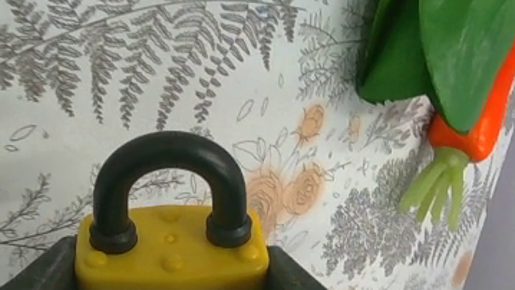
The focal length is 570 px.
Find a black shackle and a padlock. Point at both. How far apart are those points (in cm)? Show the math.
Black shackle: at (152, 152), depth ≈ 11.4 cm
Padlock: at (171, 276), depth ≈ 12.1 cm
Difference across the image ≈ 2.6 cm
Depth difference = 12.1 − 11.4 = 0.7 cm
Total distance = √(difference across the image² + depth difference²) = √(2.6² + 0.7²) = 2.7 cm
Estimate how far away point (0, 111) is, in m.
0.18
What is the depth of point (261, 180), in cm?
28.0
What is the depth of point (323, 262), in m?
0.35
